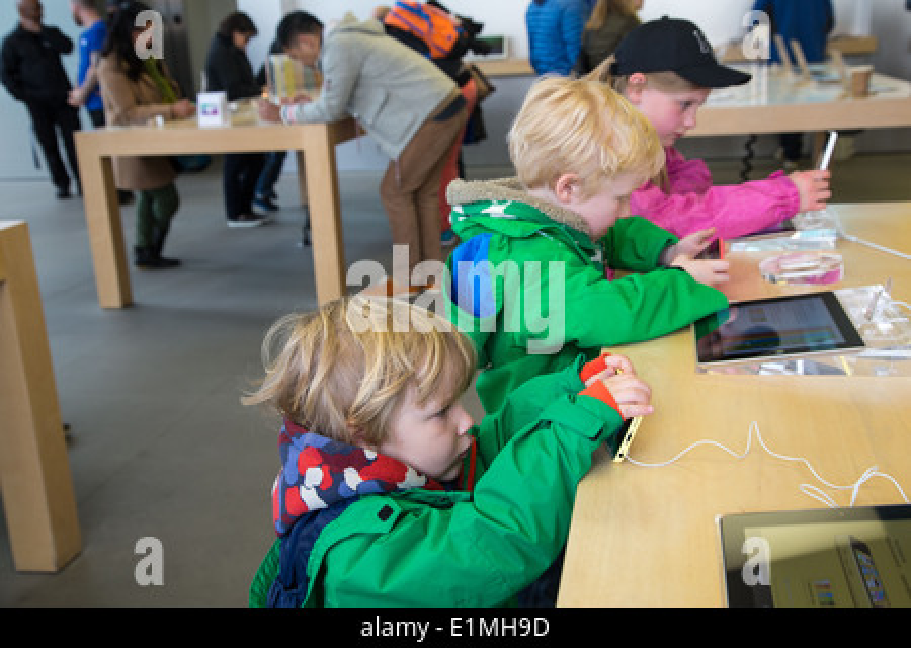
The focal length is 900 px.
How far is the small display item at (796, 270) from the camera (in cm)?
166.1
